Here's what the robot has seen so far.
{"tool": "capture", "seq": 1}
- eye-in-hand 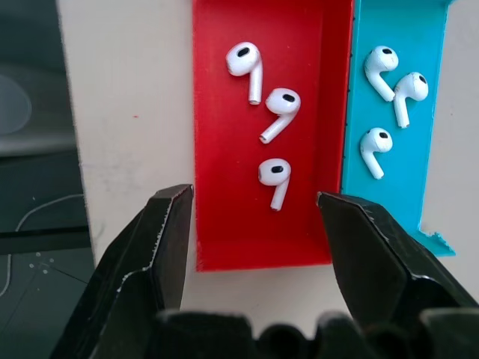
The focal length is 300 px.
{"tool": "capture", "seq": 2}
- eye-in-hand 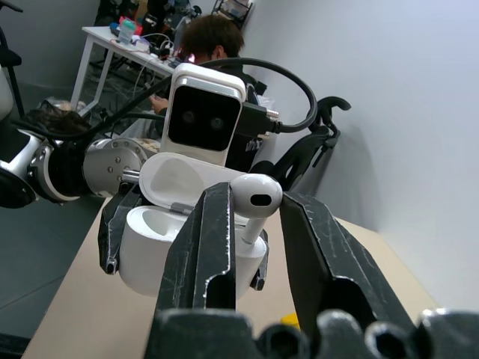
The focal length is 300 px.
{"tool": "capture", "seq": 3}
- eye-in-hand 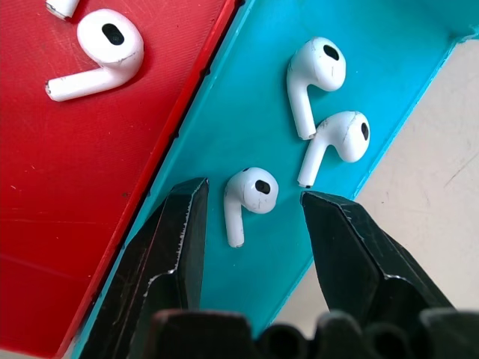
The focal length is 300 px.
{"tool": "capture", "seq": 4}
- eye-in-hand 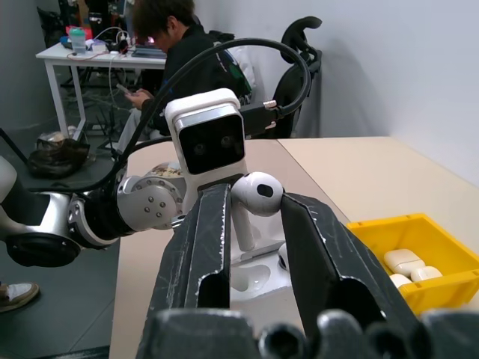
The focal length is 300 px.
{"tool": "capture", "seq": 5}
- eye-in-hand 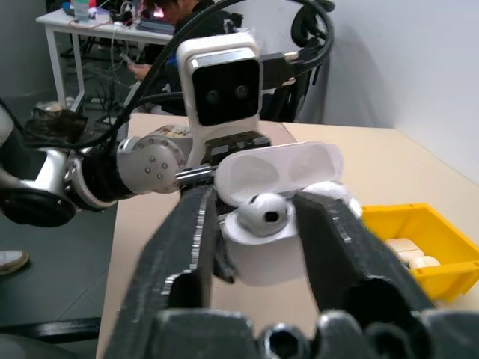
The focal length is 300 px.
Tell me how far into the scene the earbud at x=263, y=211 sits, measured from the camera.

roughly 10.1 centimeters

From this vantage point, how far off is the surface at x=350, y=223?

roughly 7.1 centimeters

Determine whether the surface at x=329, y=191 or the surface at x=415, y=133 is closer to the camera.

the surface at x=329, y=191

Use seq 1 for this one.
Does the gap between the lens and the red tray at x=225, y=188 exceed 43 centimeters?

no

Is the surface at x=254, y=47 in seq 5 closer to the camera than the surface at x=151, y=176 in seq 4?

yes

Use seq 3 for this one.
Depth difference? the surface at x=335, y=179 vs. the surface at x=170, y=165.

roughly 4.1 centimeters

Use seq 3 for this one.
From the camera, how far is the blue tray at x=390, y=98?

roughly 10.8 centimeters

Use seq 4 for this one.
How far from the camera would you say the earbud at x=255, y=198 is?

roughly 10.3 centimeters

